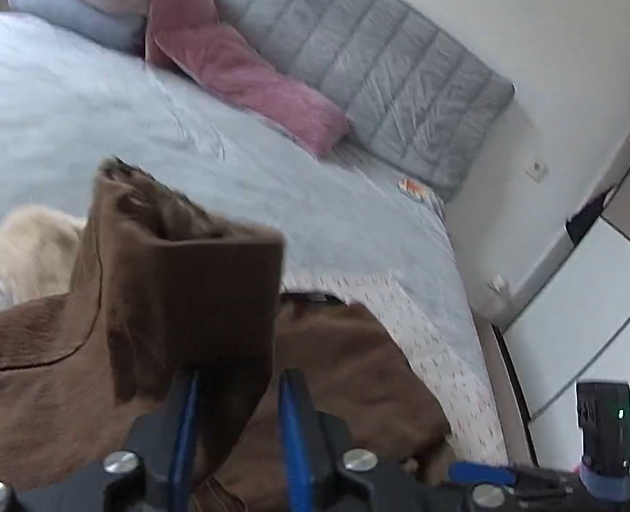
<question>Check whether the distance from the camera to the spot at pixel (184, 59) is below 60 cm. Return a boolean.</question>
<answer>False</answer>
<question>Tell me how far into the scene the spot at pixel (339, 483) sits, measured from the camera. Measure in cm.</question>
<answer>7.8</answer>
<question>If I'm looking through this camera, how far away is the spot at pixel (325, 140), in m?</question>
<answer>1.258</answer>
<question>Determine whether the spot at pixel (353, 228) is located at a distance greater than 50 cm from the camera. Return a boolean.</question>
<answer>True</answer>
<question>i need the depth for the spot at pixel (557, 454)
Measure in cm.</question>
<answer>127.8</answer>
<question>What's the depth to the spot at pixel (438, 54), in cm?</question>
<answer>143.7</answer>
